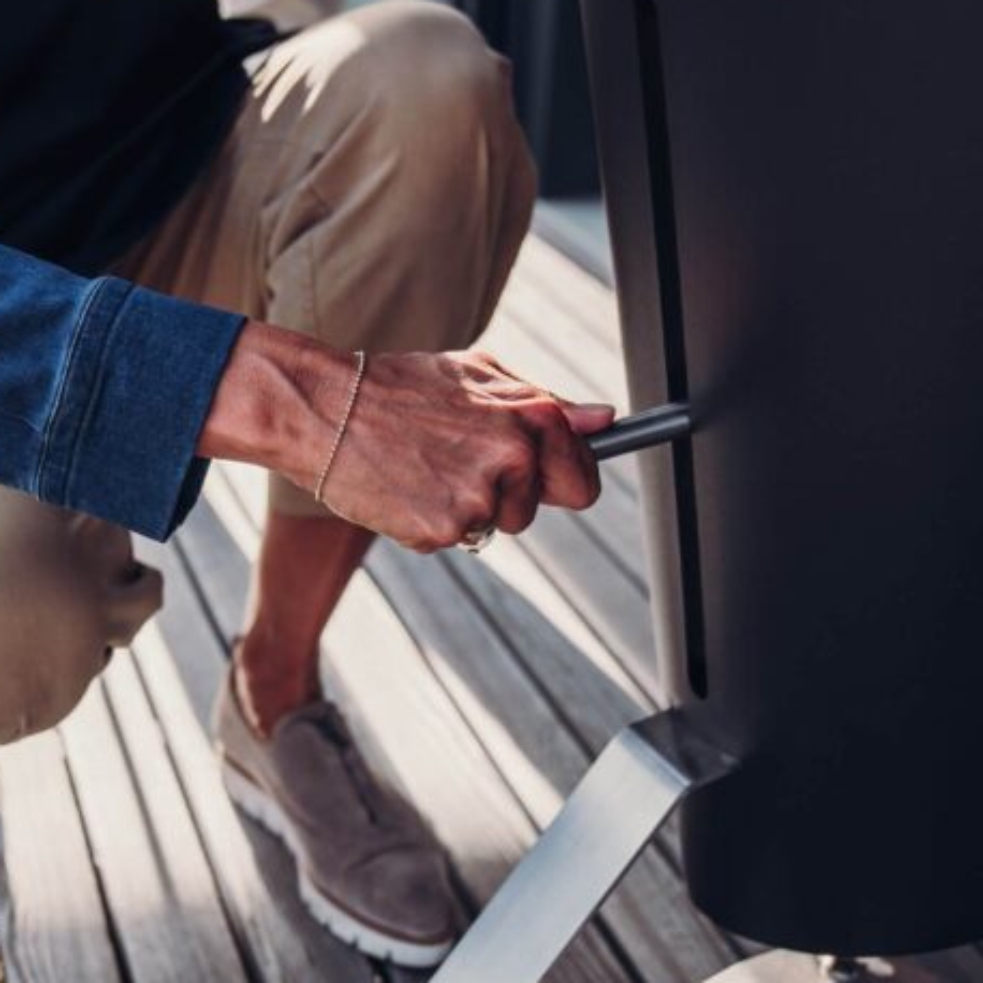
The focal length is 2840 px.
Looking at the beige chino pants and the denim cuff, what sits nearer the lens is the denim cuff.
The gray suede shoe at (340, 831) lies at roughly 1.61m from the camera.
